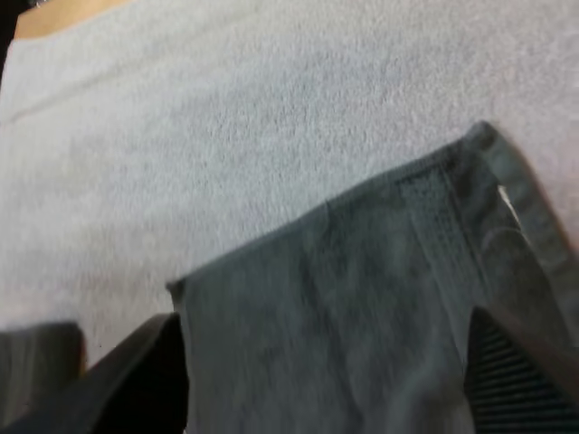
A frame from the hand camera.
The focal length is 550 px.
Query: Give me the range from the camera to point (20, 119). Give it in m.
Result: 0.53
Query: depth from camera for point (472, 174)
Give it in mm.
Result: 305
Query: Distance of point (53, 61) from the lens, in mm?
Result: 516
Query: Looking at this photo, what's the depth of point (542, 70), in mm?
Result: 284
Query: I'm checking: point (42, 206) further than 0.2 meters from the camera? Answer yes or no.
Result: Yes.
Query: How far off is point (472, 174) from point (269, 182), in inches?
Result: 5
